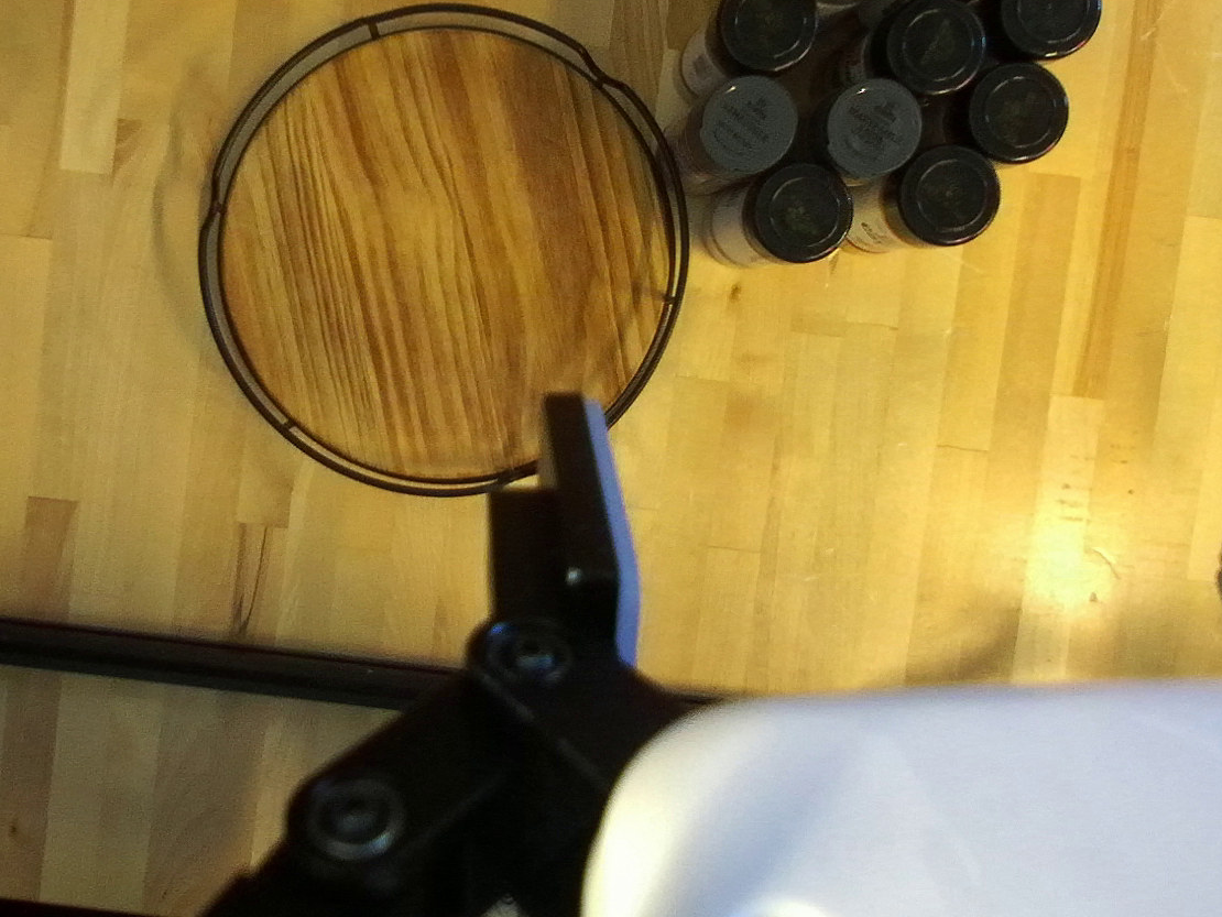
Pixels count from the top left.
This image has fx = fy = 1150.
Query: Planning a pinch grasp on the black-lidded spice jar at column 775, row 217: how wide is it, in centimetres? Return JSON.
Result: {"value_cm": 3.9}
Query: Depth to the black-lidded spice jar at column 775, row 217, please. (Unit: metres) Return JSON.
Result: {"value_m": 0.500}
